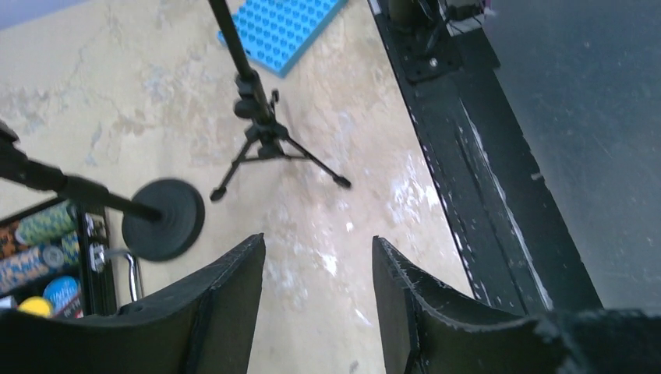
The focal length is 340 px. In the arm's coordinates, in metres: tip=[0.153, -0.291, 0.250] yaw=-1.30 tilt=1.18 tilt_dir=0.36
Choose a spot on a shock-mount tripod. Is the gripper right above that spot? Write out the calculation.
Shock-mount tripod: at (267, 132)
Spot straight below the gripper: (371, 281)
Gap right in the picture: about -0.075 m
Gap up in the picture: about 0.121 m
Picture right, in the arm's axes = (cos(yaw), sin(yaw)) = (cos(-1.30), sin(-1.30)) = (0.267, -0.964)
Picture up, in the arm's axes = (-sin(yaw), cos(yaw)) = (0.964, 0.267)
Move = gap right * picture right + gap up * picture up = -0.075 * (0.267, -0.964) + 0.121 * (0.964, 0.267) = (0.097, 0.105) m
Target = tip + move = (0.153, -0.291) + (0.097, 0.105) = (0.250, -0.186) m
Length of the move = sqrt(0.097^2 + 0.105^2) = 0.143 m
Lined up (within 0.02 m)? 0.143 >= 0.02, so no
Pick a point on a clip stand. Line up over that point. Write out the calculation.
Clip stand: at (164, 210)
Spot straight below the gripper: (371, 281)
Gap right in the picture: about -0.256 m
Gap up in the picture: about 0.086 m
Picture right, in the arm's axes = (cos(yaw), sin(yaw)) = (cos(-1.30), sin(-1.30)) = (0.267, -0.964)
Picture up, in the arm's axes = (-sin(yaw), cos(yaw)) = (0.964, 0.267)
Move = gap right * picture right + gap up * picture up = -0.256 * (0.267, -0.964) + 0.086 * (0.964, 0.267) = (0.015, 0.270) m
Target = tip + move = (0.153, -0.291) + (0.015, 0.270) = (0.168, -0.021) m
Length of the move = sqrt(0.015^2 + 0.270^2) = 0.270 m
Lined up to begin with (within 0.02 m)? 0.270 >= 0.02, so no
